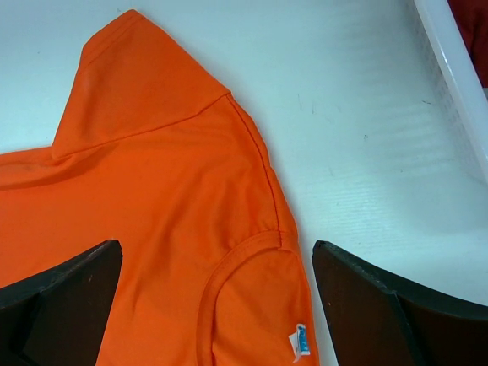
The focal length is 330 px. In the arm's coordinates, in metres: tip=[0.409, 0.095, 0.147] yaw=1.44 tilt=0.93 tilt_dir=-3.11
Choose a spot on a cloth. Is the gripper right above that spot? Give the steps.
Cloth: at (469, 13)
Where the gripper would land: (252, 235)
Error right in the picture ≈ 0.163 m
Error up in the picture ≈ 0.164 m
Picture right, in the arm's axes = (cos(yaw), sin(yaw)) = (cos(1.44), sin(1.44)) = (0.130, 0.991)
Picture up, in the arm's axes = (-sin(yaw), cos(yaw)) = (-0.991, 0.130)
Move = error right × picture right + error up × picture up = 0.163 × (0.130, 0.991) + 0.164 × (-0.991, 0.130) = (-0.141, 0.183) m
Target = tip + move = (0.409, 0.095) + (-0.141, 0.183) = (0.268, 0.278) m
Length of the move = √((-0.141)² + 0.183²) = 0.231 m
Lined up (within 0.02 m)? 0.231 ≥ 0.02, so no
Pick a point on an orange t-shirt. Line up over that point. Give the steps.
Orange t-shirt: at (156, 166)
Where the gripper would land: (252, 235)
Error right in the picture ≈ -0.089 m
Error up in the picture ≈ 0.063 m
Picture right, in the arm's axes = (cos(yaw), sin(yaw)) = (cos(1.44), sin(1.44)) = (0.130, 0.991)
Picture up, in the arm's axes = (-sin(yaw), cos(yaw)) = (-0.991, 0.130)
Move = error right × picture right + error up × picture up = -0.089 × (0.130, 0.991) + 0.063 × (-0.991, 0.130) = (-0.074, -0.080) m
Target = tip + move = (0.409, 0.095) + (-0.074, -0.080) = (0.335, 0.015) m
Length of the move = √((-0.074)² + (-0.080)²) = 0.109 m
Lined up already (within 0.02 m)? 0.109 ≥ 0.02, so no
